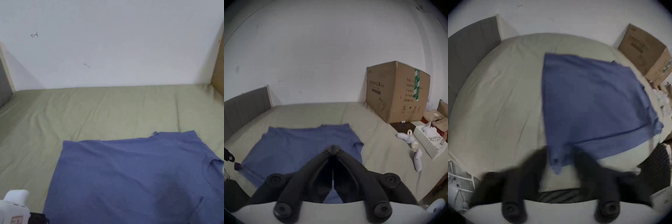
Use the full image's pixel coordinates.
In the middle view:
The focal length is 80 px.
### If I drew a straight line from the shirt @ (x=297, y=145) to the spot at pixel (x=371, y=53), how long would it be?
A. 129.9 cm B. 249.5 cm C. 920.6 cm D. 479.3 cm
A. 129.9 cm

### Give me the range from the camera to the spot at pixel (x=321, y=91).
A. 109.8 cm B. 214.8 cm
A. 109.8 cm

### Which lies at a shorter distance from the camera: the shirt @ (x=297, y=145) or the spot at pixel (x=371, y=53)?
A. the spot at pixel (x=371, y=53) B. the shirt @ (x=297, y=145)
B. the shirt @ (x=297, y=145)

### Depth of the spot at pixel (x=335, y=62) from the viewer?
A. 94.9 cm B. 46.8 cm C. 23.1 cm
A. 94.9 cm

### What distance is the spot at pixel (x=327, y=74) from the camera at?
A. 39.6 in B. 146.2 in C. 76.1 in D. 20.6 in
A. 39.6 in

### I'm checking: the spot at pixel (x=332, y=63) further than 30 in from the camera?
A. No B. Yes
B. Yes

